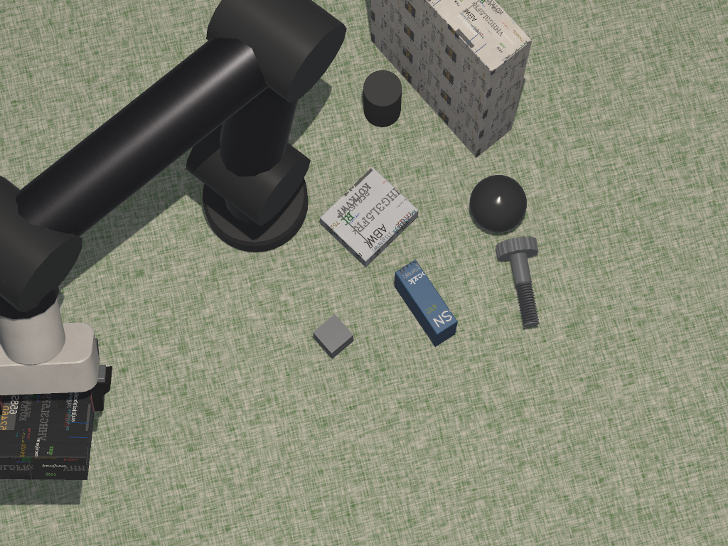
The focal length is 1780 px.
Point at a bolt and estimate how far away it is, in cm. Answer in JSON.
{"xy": [521, 274], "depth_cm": 205.0}
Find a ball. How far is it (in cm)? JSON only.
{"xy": [498, 203], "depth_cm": 203.8}
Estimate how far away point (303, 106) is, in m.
2.138
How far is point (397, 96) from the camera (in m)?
2.062
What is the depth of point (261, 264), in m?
2.089
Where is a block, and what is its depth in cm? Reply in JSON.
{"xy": [333, 336], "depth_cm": 203.3}
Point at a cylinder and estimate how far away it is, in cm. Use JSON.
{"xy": [382, 98], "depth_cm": 206.2}
